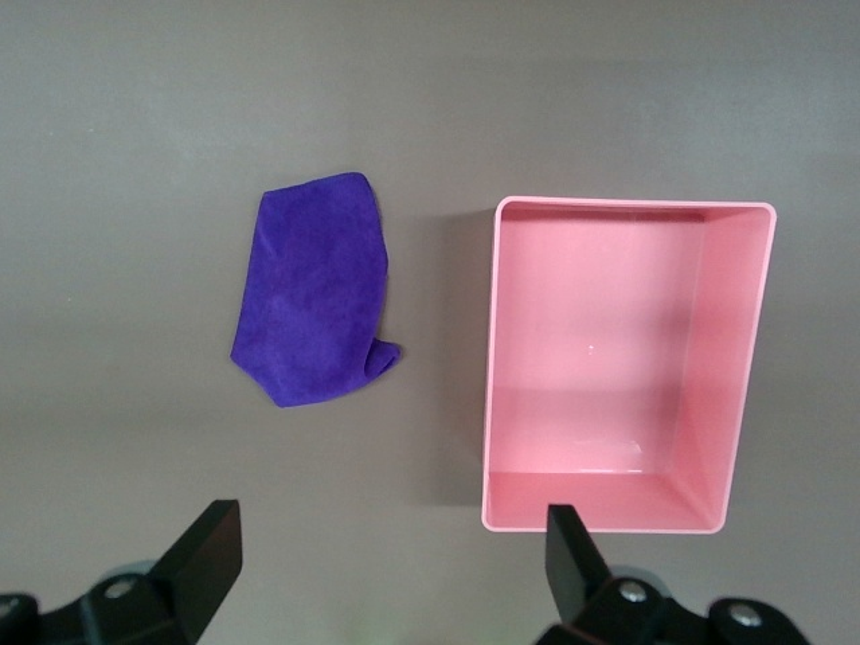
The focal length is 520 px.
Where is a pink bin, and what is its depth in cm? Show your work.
Location: (625, 305)
Opposite edges: (622, 532), (634, 201)
Size in pixels = sqrt((634 - 622)^2 + (532 - 201)^2) = 331 px
True size: about 33.4 cm
Depth = focal length * true size / size in pixels = 520 * 33.4 / 331 = 52.5 cm
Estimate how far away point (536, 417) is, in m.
0.590
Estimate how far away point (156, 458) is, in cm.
60.4
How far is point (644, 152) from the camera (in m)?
0.527
